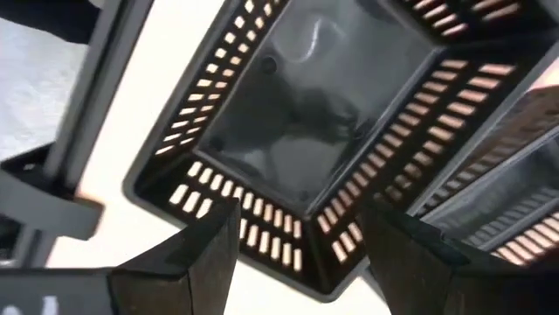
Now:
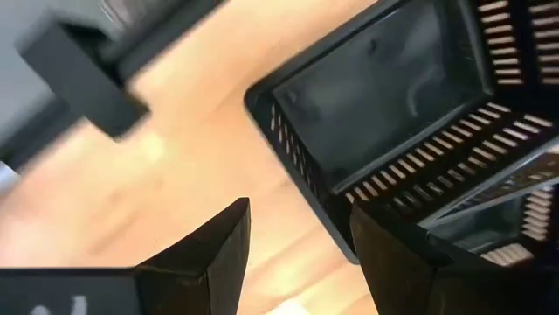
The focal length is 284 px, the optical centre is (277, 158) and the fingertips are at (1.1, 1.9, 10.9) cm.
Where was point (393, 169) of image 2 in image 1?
[348, 186]
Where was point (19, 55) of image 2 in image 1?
out of view
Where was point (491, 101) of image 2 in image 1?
[445, 58]
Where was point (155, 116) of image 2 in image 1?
[109, 206]
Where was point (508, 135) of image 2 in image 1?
[465, 99]
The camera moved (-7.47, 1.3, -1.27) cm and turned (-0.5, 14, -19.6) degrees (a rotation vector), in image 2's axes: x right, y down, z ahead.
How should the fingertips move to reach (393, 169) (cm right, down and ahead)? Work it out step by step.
Match in image 1: (348, 186)
Lens distortion: small
Without the rotation = (348, 186) rotated by (0.5, -14, 19.6) degrees = (266, 193)
Disparity in x = 266 - 393 = -127 px
Pixels from centre = 266 - 277 = -11 px
Depth = (focal length × move right - pixels from centre × move ahead) / disparity = (284 × (-7.47) - (-11) × (-1.27)) / (-127) = (-2121.48 - 13.97) / (-127) = -2135.45 / (-127) = 16.8 cm
Right of the camera = (x - centre x) × depth / focal length = (393 - 277) × 16.8 / 284 = 6.9 cm
Down from the camera = (y - centre y) × depth / focal length = (169 - 158) × 16.8 / 284 = 0.7 cm
Offset = (right, down, depth) - fingertips = (6.9, 0.7, 16.8) - (1.1, 1.9, 10.9) = (5.8, -1.2, 5.9) cm
Between the fingers? no
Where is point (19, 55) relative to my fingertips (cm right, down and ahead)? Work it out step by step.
Match in image 1: out of view, so can't triangulate
Depth by eye ≈ 12.6 cm
Right of the camera ≈ -11.6 cm
Down from the camera ≈ -4.6 cm
Offset = (right, down, depth) - fingertips = (-11.6, -4.6, 12.6) - (1.1, 1.9, 10.9) = (-12.7, -6.5, 1.7) cm
Between the fingers? no
